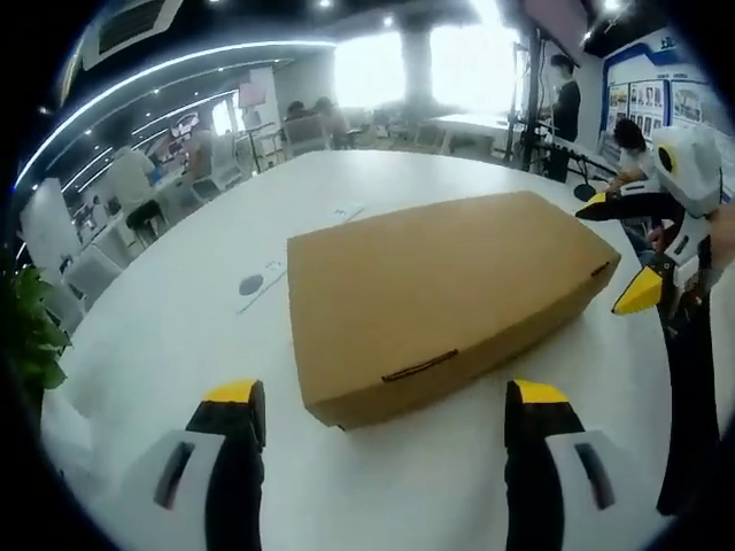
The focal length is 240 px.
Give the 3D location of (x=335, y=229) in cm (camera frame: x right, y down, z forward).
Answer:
(-4.0, -4.6, 21.1)

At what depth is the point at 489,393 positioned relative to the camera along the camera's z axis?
0.580ft

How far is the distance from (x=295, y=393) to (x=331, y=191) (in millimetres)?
460

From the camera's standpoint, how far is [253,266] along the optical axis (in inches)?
13.36

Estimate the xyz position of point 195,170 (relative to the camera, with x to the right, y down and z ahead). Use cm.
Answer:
(-180.1, -107.2, 166.9)

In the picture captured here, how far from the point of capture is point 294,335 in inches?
5.09

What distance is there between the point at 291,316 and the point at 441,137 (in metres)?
2.336

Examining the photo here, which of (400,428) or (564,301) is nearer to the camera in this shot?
(564,301)

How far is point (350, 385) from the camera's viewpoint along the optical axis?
0.348 feet

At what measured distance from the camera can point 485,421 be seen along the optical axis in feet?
0.522

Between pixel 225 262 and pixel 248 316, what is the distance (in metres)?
0.160

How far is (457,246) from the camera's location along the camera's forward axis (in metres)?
0.176

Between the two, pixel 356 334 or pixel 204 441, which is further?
pixel 356 334

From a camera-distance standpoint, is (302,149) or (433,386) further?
(302,149)

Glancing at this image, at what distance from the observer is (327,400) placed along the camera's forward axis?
102 mm

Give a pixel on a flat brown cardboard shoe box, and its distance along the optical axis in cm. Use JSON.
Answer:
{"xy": [442, 293], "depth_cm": 14.3}

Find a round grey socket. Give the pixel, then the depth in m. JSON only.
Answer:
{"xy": [258, 281], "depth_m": 0.312}

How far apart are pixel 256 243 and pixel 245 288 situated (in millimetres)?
119

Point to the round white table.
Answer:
(172,344)

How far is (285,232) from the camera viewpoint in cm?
40.5
